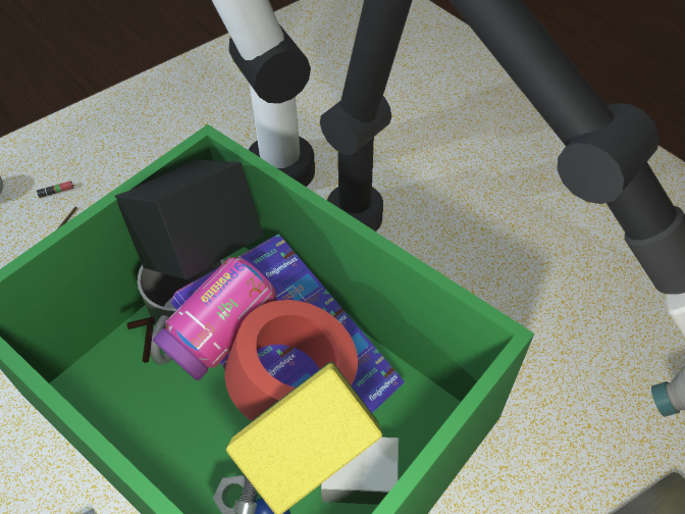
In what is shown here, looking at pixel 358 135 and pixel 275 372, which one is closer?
pixel 275 372

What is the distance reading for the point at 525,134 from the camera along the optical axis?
96.9cm

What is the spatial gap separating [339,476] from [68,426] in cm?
24.2

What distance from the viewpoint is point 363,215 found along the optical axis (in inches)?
32.84

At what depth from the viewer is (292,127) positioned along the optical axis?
0.84 meters

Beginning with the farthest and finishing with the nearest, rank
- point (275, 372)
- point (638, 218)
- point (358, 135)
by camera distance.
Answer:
point (358, 135) > point (275, 372) > point (638, 218)

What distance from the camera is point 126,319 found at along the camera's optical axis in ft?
2.58

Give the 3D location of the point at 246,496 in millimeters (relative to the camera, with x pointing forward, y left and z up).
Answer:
(593, 82, -204)

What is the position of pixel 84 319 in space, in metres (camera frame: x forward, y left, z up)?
(0.728, 0.269, -0.065)

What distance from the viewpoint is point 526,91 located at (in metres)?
0.52

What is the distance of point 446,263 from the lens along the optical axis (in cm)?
83.3

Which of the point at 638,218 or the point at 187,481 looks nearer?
the point at 638,218

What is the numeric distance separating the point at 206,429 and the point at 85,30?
2107mm

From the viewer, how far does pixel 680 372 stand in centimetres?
61.5

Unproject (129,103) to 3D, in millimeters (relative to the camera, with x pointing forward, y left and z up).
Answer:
(1013, 309, 223)

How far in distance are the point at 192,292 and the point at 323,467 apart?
0.22 meters

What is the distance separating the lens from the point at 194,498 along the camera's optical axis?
2.177 feet

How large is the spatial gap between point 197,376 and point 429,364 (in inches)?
9.46

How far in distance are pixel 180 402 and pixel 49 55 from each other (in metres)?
1.98

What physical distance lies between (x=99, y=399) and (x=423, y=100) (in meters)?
0.60

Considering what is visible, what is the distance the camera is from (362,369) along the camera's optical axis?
0.70 metres

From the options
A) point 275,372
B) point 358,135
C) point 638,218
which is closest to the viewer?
point 638,218
